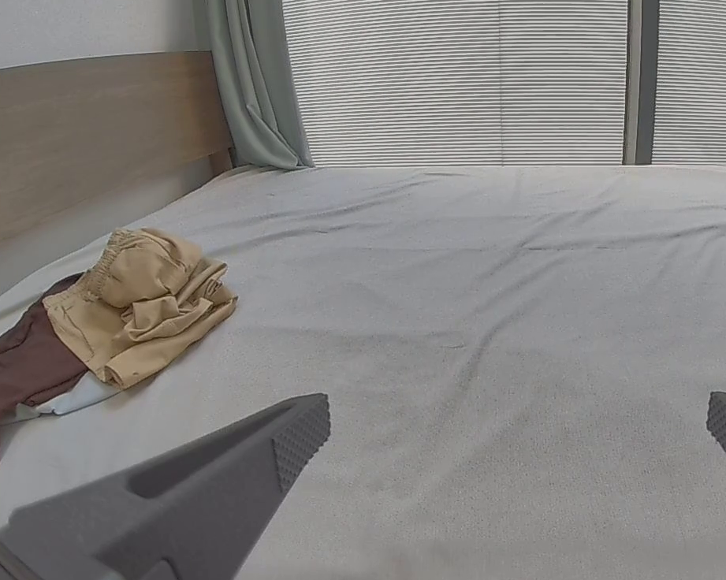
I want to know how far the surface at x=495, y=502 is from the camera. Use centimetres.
35.0 centimetres
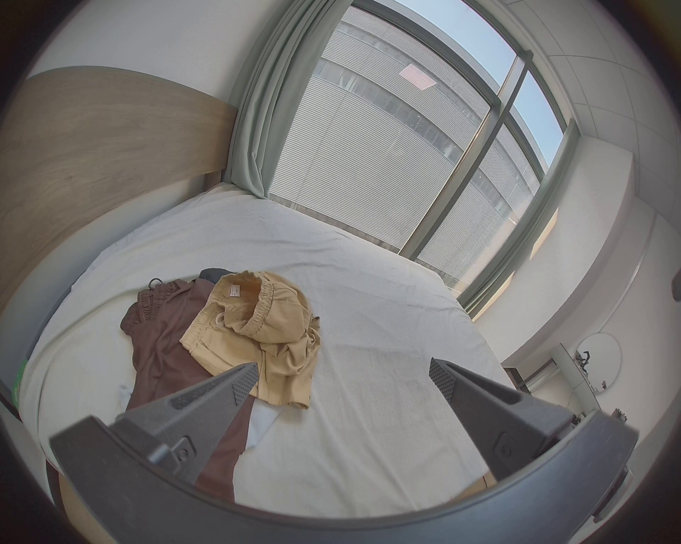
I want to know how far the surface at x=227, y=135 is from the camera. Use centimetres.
80.3 centimetres
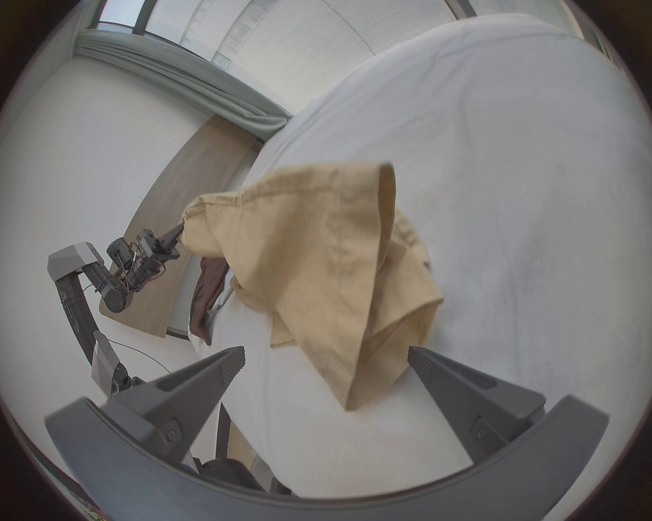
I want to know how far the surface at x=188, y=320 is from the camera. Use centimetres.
78.2 centimetres
